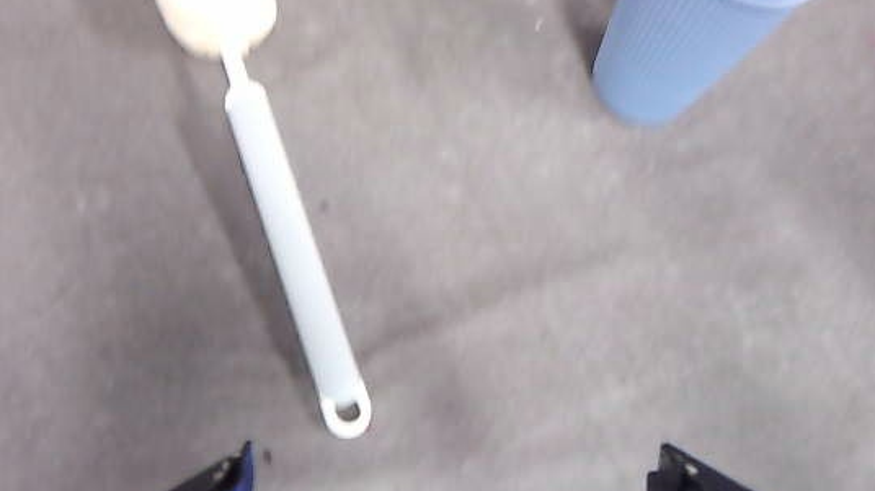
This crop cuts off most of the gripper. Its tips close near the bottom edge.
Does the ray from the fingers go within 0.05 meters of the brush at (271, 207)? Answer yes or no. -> no
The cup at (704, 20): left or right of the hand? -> Right, as far as I can tell.
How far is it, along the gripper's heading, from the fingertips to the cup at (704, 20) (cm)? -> 24.3 centimeters or so.
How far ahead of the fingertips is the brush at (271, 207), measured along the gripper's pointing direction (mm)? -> 205 millimeters in the pointing direction.
